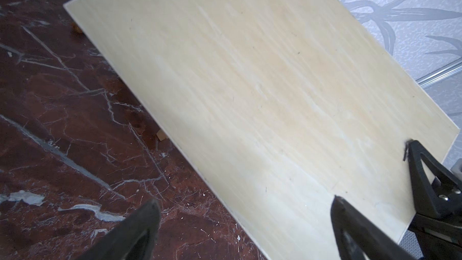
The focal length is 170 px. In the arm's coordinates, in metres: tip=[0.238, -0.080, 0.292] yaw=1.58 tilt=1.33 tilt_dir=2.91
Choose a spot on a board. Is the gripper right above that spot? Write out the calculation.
Board: at (290, 110)
Going straight down, the gripper lands at: (103, 253)
Offset right in the picture: about 0.070 m
Offset up in the picture: about 0.109 m
Picture right, in the arm's axes = (cos(yaw), sin(yaw)) = (cos(1.58), sin(1.58)) = (-0.009, 1.000)
Picture up, in the arm's axes = (-sin(yaw), cos(yaw)) = (-1.000, -0.009)
Move = offset right * picture right + offset up * picture up = 0.070 * (-0.009, 1.000) + 0.109 * (-1.000, -0.009) = (-0.110, 0.069) m
Goal = tip + move = (0.238, -0.080) + (-0.110, 0.069) = (0.128, -0.011) m
Length of the move = sqrt((-0.110)^2 + 0.069^2) = 0.130 m
Lined up (within 0.02 m)? 0.130 >= 0.02, so no
